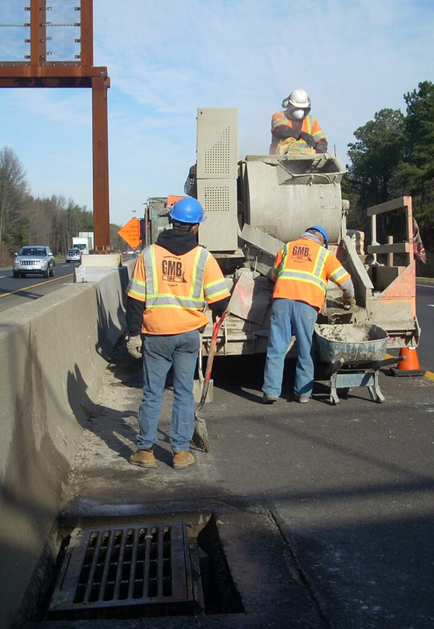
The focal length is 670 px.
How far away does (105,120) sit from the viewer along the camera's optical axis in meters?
18.2

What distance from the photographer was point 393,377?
8211 millimetres

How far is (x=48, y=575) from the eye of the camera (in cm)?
344

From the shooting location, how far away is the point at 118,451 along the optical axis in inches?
213

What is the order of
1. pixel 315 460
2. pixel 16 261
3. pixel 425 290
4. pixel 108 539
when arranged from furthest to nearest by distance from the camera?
pixel 16 261 > pixel 425 290 > pixel 315 460 > pixel 108 539

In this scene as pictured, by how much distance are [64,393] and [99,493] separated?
1.21 m

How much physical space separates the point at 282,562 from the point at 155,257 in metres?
2.48

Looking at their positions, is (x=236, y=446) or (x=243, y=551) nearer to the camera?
(x=243, y=551)

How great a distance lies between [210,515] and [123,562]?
27.8 inches

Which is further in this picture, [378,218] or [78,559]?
[378,218]

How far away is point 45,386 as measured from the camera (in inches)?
182

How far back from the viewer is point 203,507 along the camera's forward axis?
167 inches

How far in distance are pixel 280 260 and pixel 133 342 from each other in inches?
75.9

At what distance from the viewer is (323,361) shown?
7.14 m

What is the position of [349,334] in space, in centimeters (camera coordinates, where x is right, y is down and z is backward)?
(149, 22, -755)

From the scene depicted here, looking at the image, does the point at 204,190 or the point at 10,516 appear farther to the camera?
the point at 204,190

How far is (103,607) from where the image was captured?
316 centimetres

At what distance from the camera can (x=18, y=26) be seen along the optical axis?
1812 centimetres

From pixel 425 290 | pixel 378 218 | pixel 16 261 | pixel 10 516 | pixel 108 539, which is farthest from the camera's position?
pixel 378 218

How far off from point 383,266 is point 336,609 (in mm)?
6036

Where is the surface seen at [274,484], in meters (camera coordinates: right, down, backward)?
(0.40, 1.17, -4.64)

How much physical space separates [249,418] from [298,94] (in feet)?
15.7

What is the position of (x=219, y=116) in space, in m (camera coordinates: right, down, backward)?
(0.03, -2.32, -7.88)
